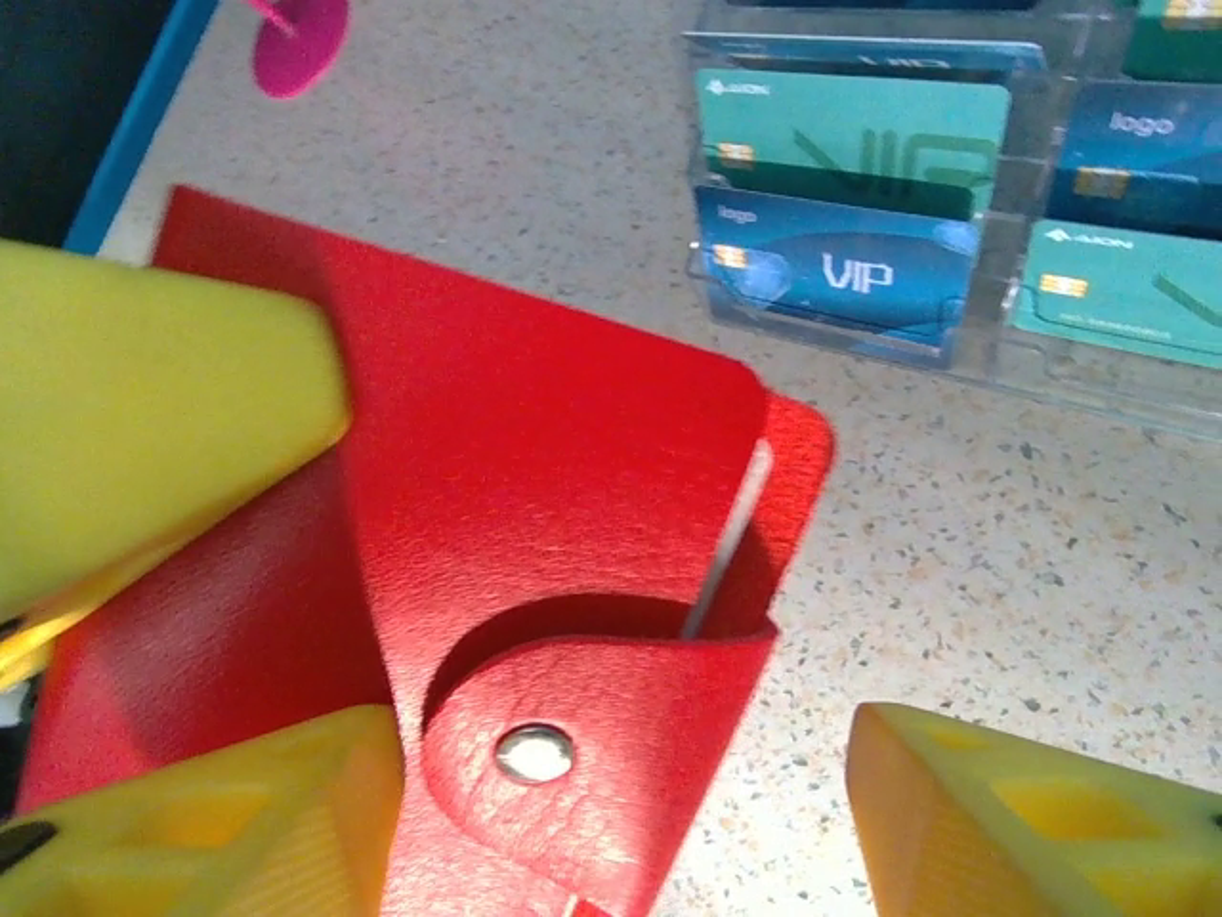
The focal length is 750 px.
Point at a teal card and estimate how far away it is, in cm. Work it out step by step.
Location: (863, 142)
Edges: (703, 134), (996, 153)
Size in pixels = √((996 − 703)² + (153 − 134)²) = 294 px
Actual size ≈ 8.4 cm
Depth = focal length × actual size / size in pixels = 750 × 8.4 / 294 = 21.4 cm
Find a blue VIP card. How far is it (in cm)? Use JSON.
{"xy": [1138, 167], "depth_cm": 17.7}
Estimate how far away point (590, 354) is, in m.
0.082
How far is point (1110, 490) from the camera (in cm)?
21.5
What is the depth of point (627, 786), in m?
0.089
